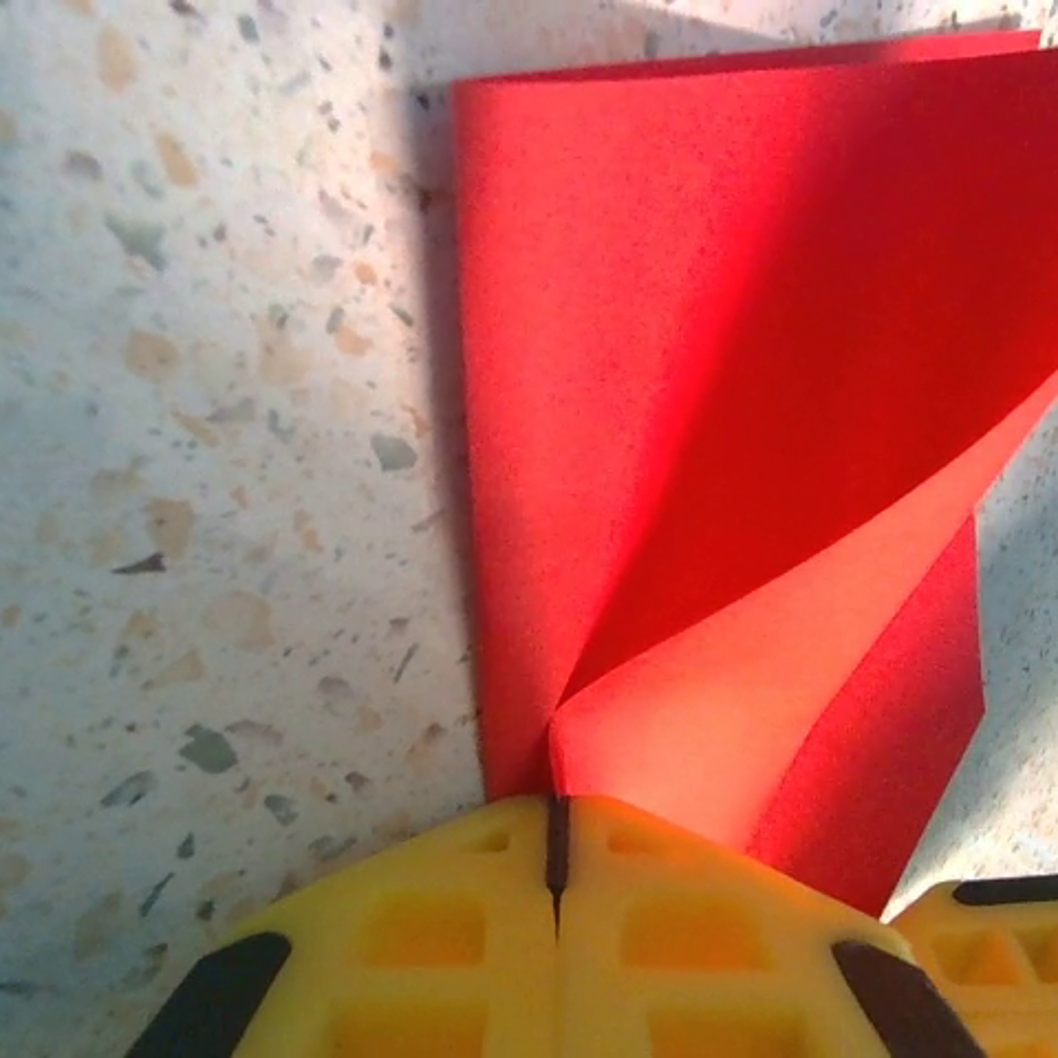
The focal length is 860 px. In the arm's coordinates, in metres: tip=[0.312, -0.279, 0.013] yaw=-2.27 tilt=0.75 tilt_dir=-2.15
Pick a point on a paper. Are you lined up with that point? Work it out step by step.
Paper: at (724, 333)
Where the gripper would land, going straight down: (542, 830)
Gap right in the picture ≈ 0.019 m
Gap up in the picture ≈ 0.053 m
Picture right, in the arm's axes = (cos(yaw), sin(yaw)) = (cos(-2.27), sin(-2.27)) = (-0.644, -0.765)
Picture up, in the arm's axes = (-sin(yaw), cos(yaw)) = (0.765, -0.644)
Move = gap right * picture right + gap up * picture up = 0.019 * (-0.644, -0.765) + 0.053 * (0.765, -0.644) = (0.028, -0.049) m
Goal = tip + move = (0.312, -0.279) + (0.028, -0.049) = (0.340, -0.328) m
Distance to move = sqrt(0.028^2 + (-0.049)^2) = 0.056 m
Lined up (within 0.02 m)? 0.056 >= 0.02, so no
